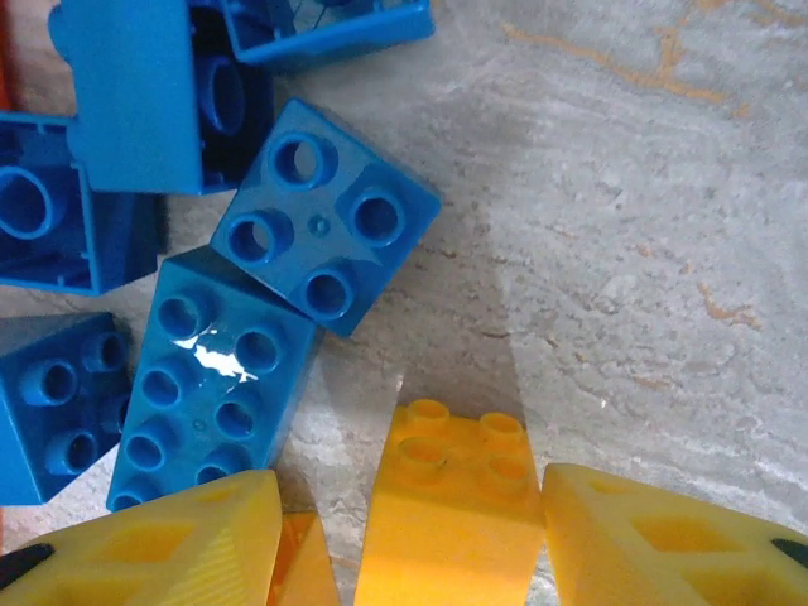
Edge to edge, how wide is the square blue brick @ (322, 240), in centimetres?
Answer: 3.1
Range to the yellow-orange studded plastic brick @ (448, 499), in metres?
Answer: 0.087
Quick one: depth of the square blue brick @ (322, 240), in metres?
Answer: 0.087
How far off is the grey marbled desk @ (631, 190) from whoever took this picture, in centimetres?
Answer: 9.7
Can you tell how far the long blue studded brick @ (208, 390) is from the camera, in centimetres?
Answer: 10.0
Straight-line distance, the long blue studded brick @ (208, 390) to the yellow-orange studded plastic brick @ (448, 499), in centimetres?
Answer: 5.2
